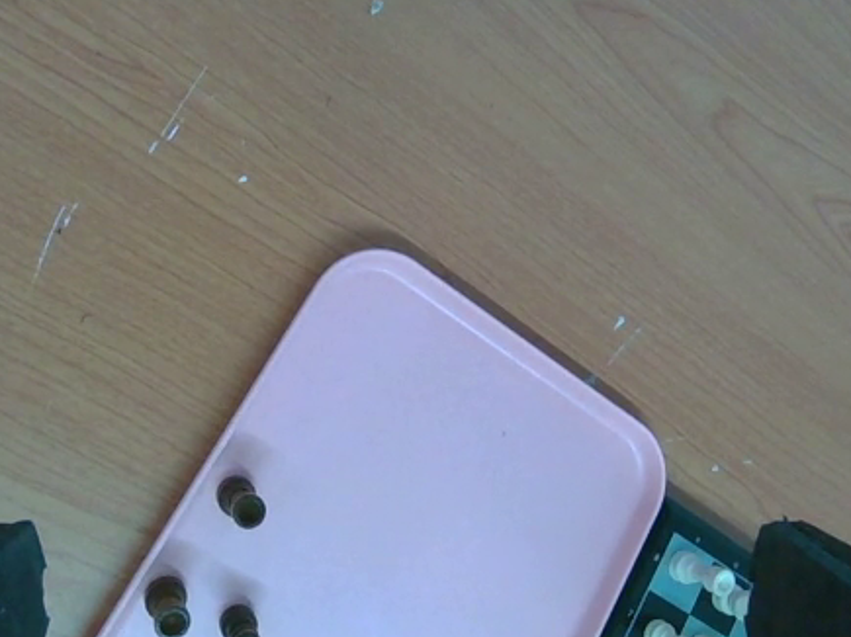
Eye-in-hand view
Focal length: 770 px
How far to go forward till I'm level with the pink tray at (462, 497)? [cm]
~22.5 centimeters

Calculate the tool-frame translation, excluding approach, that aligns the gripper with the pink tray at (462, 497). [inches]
right: 1.3 inches / down: 6.9 inches

